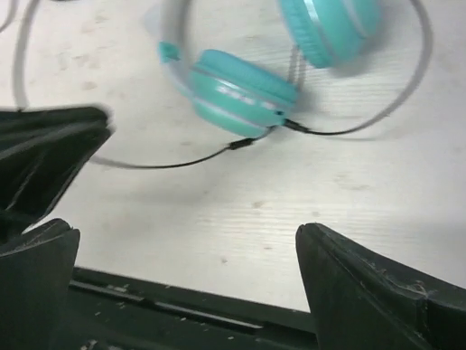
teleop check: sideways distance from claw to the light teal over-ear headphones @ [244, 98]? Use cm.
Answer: Close to 4.2 cm right.
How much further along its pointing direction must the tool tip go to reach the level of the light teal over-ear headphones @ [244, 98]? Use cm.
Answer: About 15.1 cm, forward only.
